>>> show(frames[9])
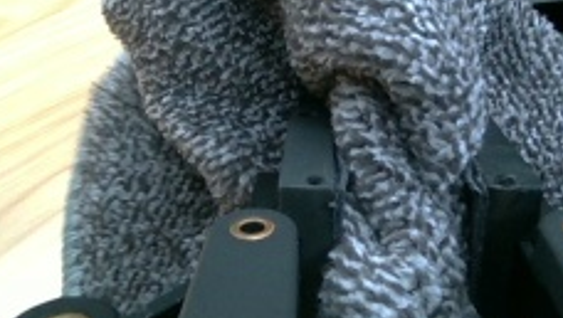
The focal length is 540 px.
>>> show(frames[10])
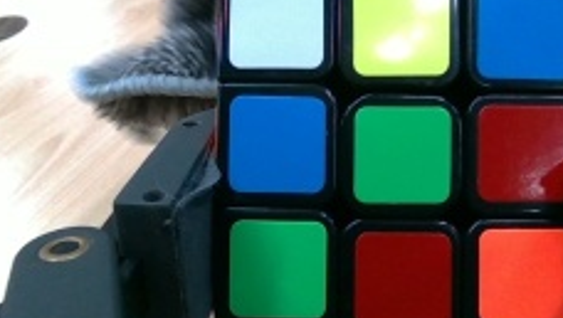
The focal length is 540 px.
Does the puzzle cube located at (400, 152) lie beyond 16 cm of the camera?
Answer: no
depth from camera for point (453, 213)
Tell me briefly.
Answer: The camera is 8.7 cm from point (453, 213).
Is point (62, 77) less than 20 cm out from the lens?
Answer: no
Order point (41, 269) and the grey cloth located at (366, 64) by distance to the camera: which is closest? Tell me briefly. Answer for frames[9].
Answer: The grey cloth located at (366, 64) is closer to the camera.
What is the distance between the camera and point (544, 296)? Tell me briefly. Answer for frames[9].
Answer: Point (544, 296) sits about 7.0 cm away.
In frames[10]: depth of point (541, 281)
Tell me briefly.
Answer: I'd estimate 8.5 cm.
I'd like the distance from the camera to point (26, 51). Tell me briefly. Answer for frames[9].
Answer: Its depth is about 27.9 cm.
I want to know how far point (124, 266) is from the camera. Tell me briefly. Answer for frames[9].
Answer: Close to 11.9 cm.
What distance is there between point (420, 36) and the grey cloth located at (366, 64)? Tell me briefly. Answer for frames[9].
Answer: The distance is about 1.0 cm.
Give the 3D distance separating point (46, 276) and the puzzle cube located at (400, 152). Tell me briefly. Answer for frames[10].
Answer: Looks like 5.4 cm.
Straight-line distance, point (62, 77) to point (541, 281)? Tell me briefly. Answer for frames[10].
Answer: It comes to 33.6 cm.
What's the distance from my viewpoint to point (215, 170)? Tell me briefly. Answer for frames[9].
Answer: Around 10.1 cm.
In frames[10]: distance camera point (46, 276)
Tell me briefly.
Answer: Estimated at 6.9 cm.
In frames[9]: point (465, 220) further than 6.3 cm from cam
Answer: yes
